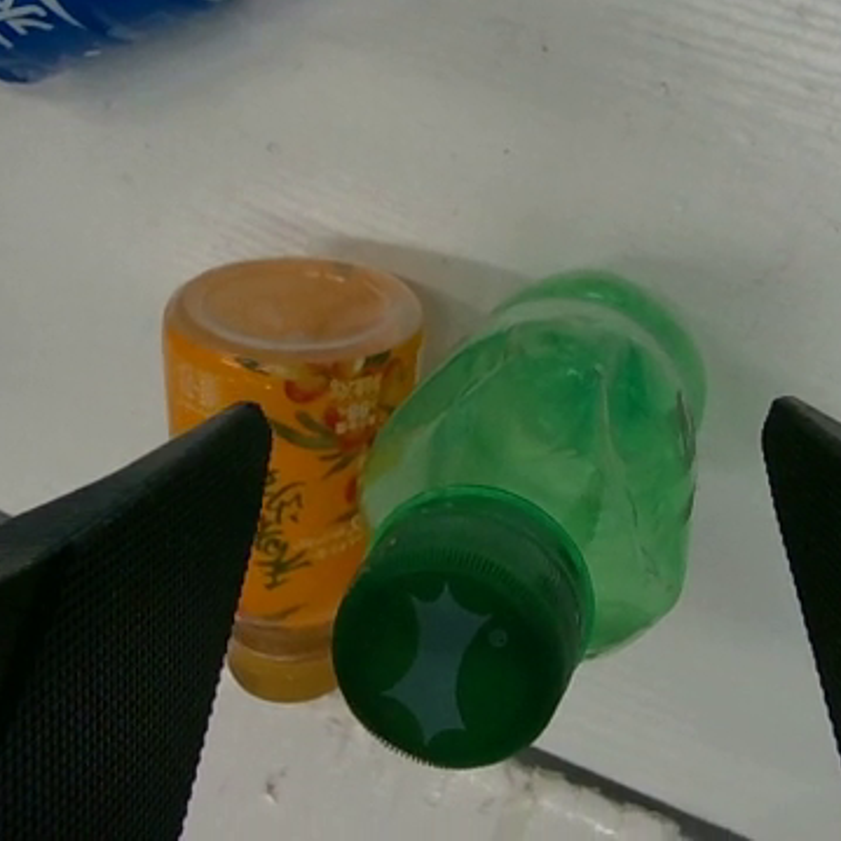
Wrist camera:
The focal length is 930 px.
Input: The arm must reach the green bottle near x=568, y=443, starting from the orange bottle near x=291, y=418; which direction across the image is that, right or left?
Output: right
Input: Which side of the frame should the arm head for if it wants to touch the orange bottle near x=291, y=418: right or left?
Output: left
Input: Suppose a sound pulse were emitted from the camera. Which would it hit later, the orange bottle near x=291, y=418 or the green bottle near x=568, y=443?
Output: the orange bottle
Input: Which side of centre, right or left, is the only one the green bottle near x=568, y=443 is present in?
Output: right
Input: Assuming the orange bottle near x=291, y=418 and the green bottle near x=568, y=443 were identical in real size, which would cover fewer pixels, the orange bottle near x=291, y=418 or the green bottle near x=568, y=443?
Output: the orange bottle
